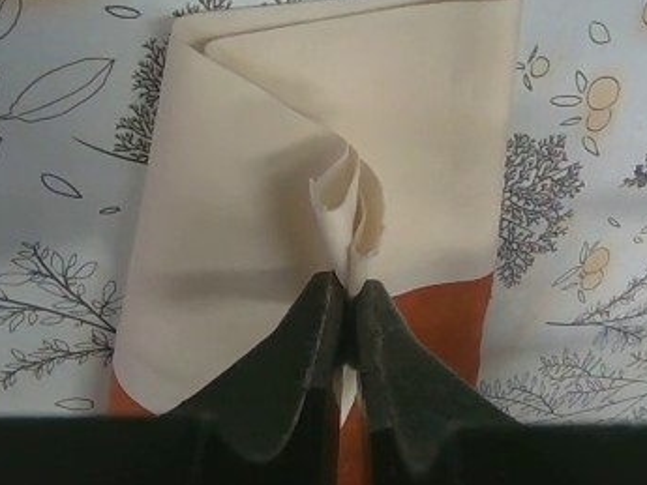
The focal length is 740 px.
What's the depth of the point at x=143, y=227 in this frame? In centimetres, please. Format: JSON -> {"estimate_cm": 15.7}
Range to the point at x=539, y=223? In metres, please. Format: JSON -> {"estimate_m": 0.207}
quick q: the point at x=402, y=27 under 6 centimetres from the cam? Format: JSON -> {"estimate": false}
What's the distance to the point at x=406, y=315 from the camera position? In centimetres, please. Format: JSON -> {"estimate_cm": 19.6}
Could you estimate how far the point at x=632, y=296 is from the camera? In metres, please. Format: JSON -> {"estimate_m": 0.245}
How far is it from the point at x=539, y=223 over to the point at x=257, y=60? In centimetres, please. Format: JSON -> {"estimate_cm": 10.1}
